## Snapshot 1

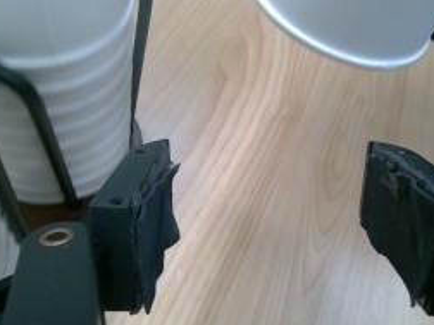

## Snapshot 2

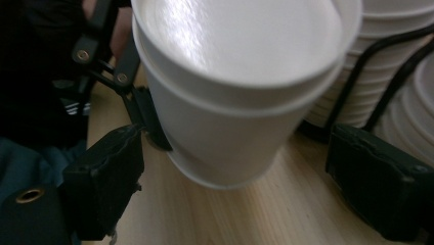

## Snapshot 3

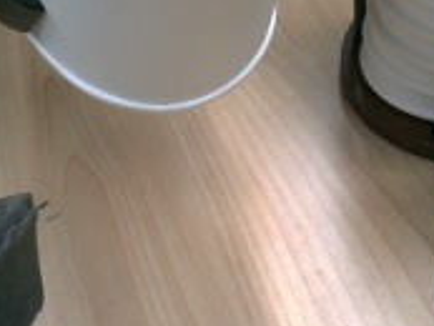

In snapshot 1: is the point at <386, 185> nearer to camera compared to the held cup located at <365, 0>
Yep
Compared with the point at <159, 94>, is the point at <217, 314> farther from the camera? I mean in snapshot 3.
Yep
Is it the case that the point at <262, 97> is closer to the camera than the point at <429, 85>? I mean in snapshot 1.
Yep
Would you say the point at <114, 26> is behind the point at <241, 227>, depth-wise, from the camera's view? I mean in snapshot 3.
Nope
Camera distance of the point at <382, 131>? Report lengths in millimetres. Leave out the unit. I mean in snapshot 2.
158
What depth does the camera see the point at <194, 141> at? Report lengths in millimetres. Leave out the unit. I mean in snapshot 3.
260
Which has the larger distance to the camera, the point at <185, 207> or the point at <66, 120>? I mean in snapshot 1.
point at <185, 207>
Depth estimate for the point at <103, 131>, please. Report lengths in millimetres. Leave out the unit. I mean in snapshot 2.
308
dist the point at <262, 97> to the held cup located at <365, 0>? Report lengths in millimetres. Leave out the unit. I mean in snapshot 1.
195
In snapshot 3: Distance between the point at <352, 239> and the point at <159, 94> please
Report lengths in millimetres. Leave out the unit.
106
